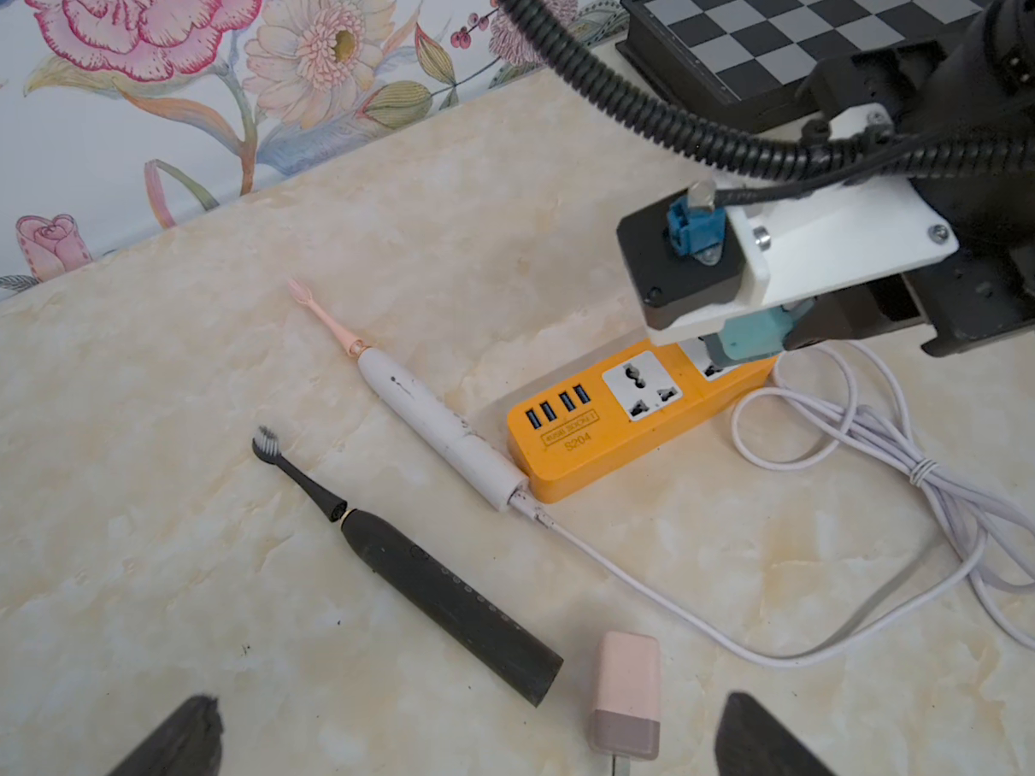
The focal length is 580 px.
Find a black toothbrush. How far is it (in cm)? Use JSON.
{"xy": [505, 646], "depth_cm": 27.6}
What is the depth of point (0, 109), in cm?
38.5
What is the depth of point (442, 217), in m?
0.44
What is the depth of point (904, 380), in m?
0.34
